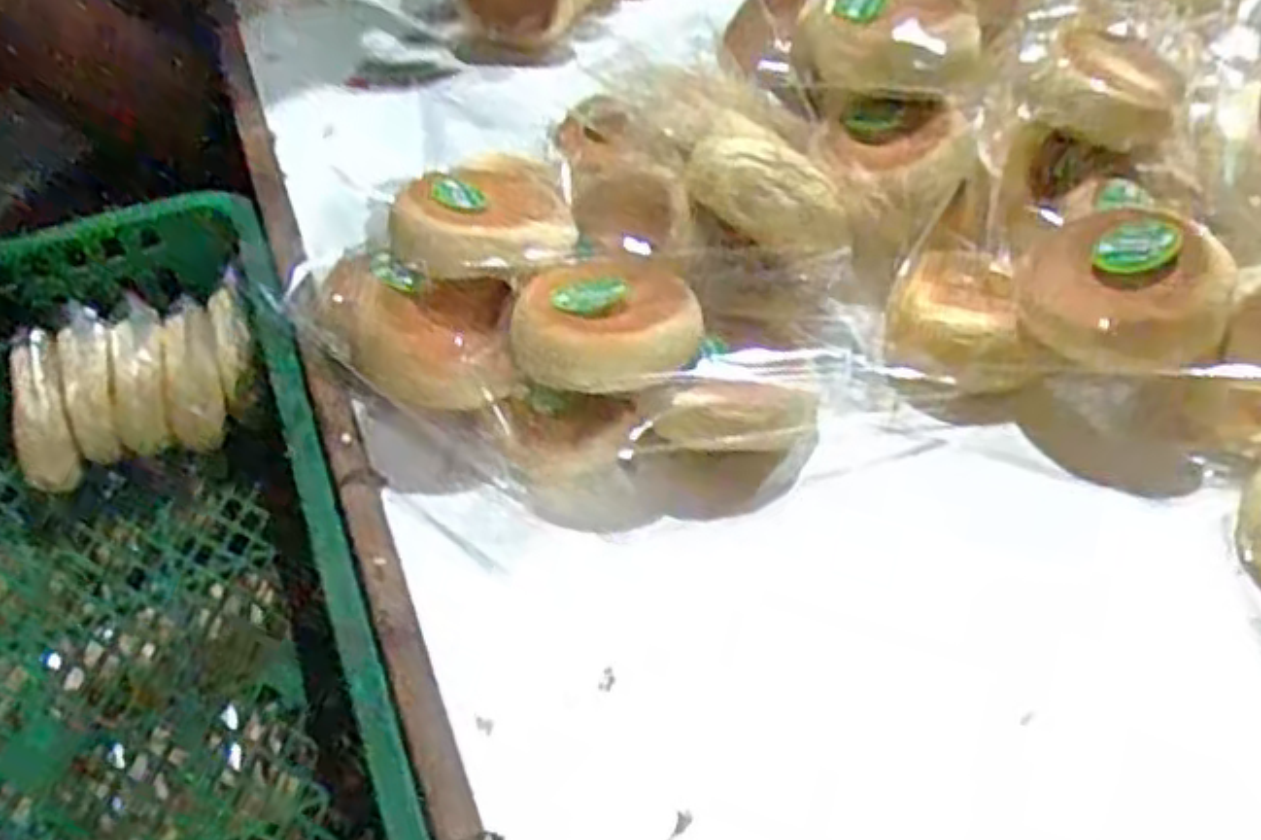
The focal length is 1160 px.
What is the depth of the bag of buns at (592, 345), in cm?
59.4
